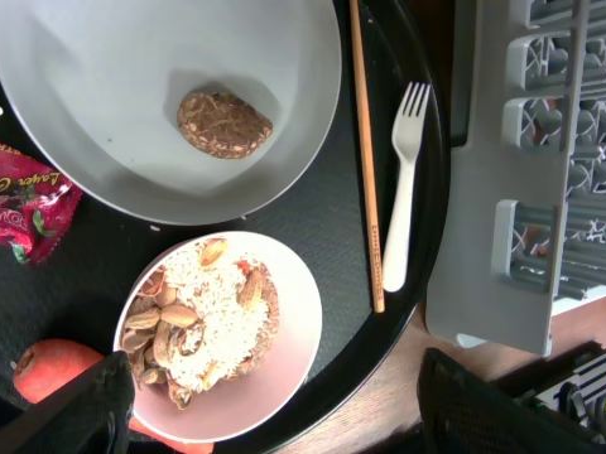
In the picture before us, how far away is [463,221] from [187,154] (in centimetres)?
21.9

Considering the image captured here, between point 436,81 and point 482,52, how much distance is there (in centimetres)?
3.8

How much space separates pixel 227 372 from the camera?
0.813ft

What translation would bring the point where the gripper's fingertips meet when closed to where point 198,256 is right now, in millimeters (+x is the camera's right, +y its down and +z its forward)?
(-55, -16, 143)

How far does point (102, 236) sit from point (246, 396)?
0.130 meters

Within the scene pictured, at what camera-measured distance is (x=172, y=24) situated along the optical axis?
0.732ft

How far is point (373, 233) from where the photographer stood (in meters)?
0.318

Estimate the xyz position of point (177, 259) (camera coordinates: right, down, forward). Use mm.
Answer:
(-72, 18, 232)

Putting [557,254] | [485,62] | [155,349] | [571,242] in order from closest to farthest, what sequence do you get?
[155,349], [557,254], [485,62], [571,242]

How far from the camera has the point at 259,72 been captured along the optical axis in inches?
9.98

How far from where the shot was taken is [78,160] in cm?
20.3

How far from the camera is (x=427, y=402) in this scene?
9.3 centimetres

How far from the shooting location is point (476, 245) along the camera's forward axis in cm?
32.5

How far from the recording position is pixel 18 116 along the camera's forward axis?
0.581ft

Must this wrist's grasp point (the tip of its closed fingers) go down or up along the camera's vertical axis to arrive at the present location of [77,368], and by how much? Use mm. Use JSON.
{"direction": "down", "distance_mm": 38}

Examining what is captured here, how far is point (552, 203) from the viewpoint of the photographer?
28.0 cm

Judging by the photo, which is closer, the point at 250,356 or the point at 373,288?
the point at 250,356

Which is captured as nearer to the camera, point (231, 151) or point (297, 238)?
point (231, 151)

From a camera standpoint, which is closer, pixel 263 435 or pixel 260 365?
pixel 260 365

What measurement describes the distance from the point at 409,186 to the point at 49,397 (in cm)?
29.0

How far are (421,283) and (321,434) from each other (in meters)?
0.148

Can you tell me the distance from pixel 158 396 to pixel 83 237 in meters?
0.098

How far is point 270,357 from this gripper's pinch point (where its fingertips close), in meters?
0.180

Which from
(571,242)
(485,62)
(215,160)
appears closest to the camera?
(215,160)

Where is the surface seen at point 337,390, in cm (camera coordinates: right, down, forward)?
(2.6, 12.5, 31.5)

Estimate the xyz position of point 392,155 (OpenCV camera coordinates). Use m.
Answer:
(0.068, -0.055, 0.321)

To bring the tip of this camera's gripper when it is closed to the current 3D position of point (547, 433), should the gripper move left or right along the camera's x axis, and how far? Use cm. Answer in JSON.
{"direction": "right", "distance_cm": 4.2}
